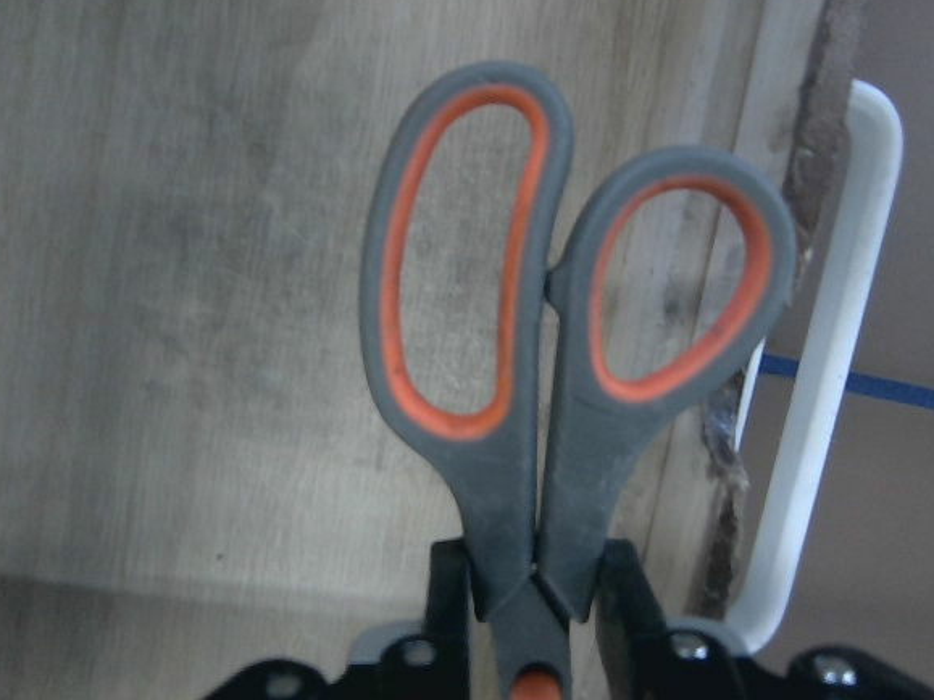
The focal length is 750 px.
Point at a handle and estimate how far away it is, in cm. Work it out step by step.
Position in the image: (481, 450)
Opposite edges: (360, 325), (537, 343)
Apparent size = √((537 - 360)² + (343 - 325)²) = 178 px
Actual size ≈ 3.4 cm
Distance from the camera = focal length · actual size / apparent size = 750 · 3.4 / 178 = 14.3 cm
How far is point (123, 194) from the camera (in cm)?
21.6
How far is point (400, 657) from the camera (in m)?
0.112
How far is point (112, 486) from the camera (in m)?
0.225
